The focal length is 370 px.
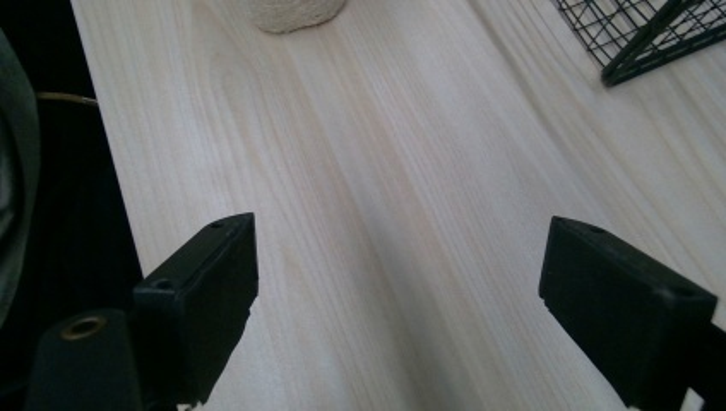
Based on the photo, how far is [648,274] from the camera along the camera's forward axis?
6.7 cm

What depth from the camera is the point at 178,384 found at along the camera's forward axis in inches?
2.58

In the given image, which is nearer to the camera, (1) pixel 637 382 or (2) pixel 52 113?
(1) pixel 637 382

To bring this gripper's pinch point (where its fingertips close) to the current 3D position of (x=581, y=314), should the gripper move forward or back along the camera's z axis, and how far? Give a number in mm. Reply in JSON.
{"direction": "back", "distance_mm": 29}

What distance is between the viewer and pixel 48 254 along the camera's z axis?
272mm

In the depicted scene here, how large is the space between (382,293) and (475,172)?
71mm

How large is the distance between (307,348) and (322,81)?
0.13m

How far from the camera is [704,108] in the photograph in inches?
6.80

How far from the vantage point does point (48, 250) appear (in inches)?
10.72

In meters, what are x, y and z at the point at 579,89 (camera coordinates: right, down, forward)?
(0.106, -0.056, 0.180)

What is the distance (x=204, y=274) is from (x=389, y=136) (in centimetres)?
13.0

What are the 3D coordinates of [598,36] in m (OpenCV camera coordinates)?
(0.119, -0.085, 0.186)

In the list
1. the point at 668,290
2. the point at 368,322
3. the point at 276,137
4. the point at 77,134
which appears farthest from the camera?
the point at 77,134

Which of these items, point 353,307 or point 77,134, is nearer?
point 353,307

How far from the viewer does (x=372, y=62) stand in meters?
0.19

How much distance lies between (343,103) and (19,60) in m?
0.33

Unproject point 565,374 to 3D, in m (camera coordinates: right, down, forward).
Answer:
(0.084, 0.069, 0.152)

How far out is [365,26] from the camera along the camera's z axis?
0.20 m

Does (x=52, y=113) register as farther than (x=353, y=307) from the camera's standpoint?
Yes

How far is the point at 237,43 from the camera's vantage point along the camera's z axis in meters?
0.20

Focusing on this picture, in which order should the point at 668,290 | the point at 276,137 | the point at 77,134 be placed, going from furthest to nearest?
1. the point at 77,134
2. the point at 276,137
3. the point at 668,290

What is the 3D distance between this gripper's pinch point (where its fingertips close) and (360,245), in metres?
0.06

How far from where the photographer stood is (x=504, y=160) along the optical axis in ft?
0.57

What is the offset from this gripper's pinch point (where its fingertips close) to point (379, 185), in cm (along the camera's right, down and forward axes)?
(-0.1, -1.6, 6.5)

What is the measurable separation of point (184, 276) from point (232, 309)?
18mm

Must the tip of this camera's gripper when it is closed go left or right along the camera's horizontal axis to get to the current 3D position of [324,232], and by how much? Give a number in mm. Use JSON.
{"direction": "left", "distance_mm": 26}

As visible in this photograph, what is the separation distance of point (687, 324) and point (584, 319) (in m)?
0.02
